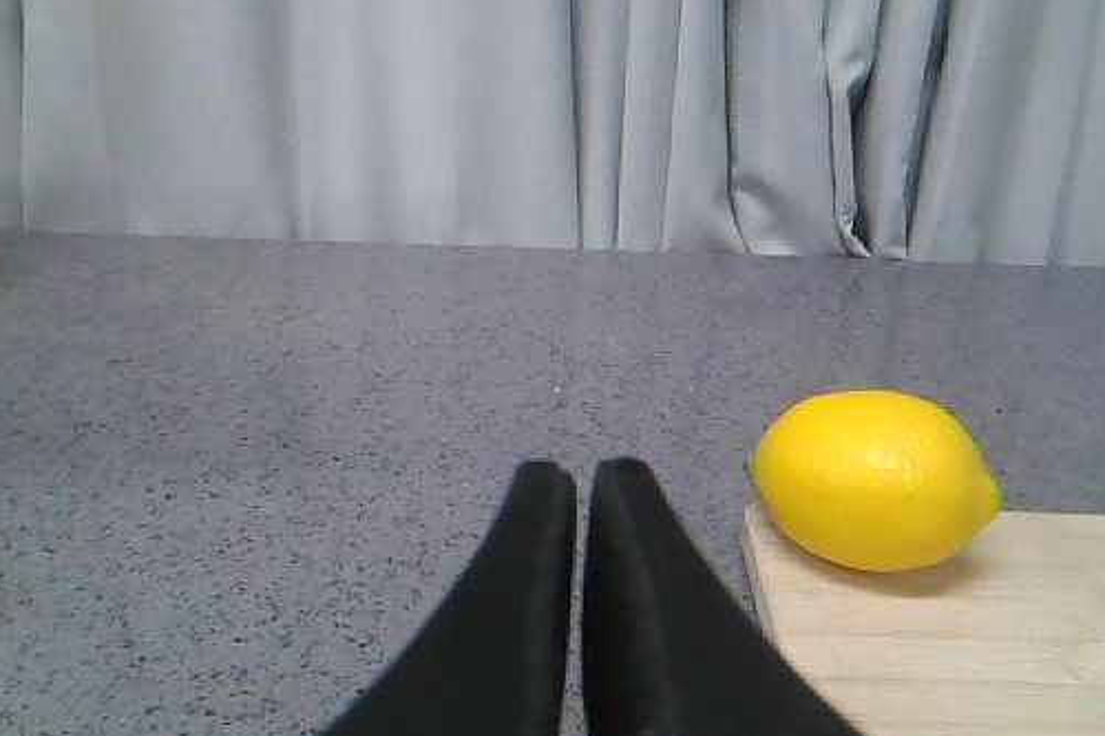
- To grasp the lemon, what opening width is needed (centimetres)? Number only.
= 7.8
- At what distance from the camera does the lemon appear (centimetres)? Number only.
= 39.1
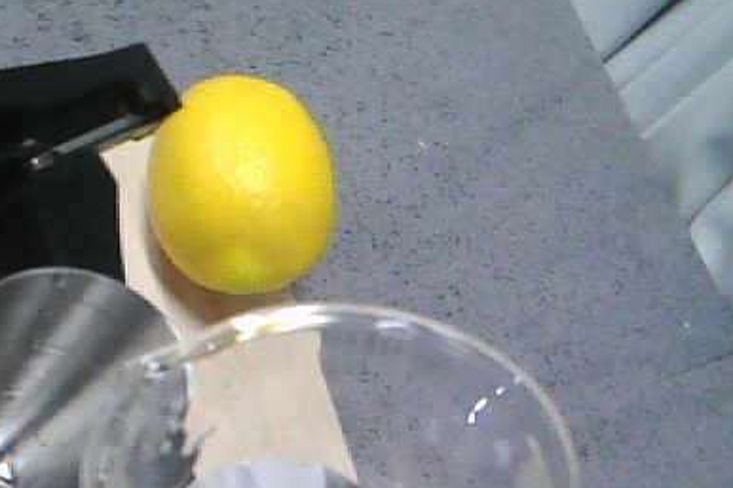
- At what distance from the camera does the lemon appear (centimetres)? Number only.
= 29.4
